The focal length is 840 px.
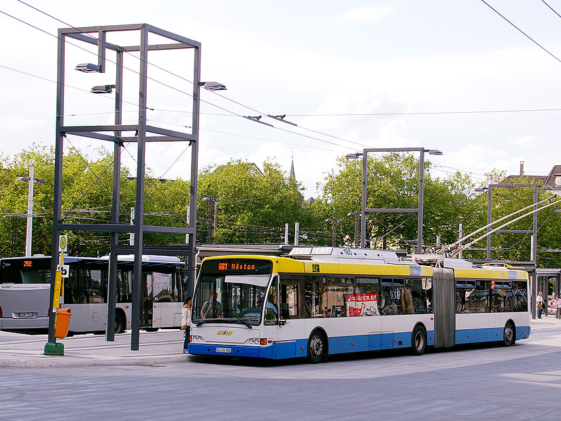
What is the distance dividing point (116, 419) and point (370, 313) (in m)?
12.8

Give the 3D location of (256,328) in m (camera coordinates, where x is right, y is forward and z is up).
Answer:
(-0.55, 19.09, -2.68)

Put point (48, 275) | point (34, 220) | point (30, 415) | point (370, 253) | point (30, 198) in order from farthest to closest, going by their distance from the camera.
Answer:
1. point (34, 220)
2. point (30, 198)
3. point (48, 275)
4. point (370, 253)
5. point (30, 415)

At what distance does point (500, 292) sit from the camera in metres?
29.0

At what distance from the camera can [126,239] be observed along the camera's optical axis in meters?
74.1

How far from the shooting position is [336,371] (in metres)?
18.8

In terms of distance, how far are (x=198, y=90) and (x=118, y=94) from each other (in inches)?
89.5

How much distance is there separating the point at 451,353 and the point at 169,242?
4936 centimetres

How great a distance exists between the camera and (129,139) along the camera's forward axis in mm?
23250

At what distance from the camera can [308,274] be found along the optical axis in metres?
20.6

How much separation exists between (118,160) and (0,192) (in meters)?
44.5

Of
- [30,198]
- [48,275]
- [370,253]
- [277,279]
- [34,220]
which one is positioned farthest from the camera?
[34,220]

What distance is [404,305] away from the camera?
24235mm

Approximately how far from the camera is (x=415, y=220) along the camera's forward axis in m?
75.6

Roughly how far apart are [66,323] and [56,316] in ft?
1.99

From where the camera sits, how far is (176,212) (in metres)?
74.1

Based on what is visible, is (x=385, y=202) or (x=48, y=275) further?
(x=385, y=202)

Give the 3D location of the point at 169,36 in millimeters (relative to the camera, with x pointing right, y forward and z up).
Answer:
(-2803, 21401, 4403)

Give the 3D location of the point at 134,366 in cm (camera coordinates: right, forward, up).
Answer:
(-314, 1826, -337)

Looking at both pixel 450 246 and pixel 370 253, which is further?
pixel 450 246

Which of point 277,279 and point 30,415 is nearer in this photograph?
point 30,415

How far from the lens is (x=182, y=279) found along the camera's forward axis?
31.8m

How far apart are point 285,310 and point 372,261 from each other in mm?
4640
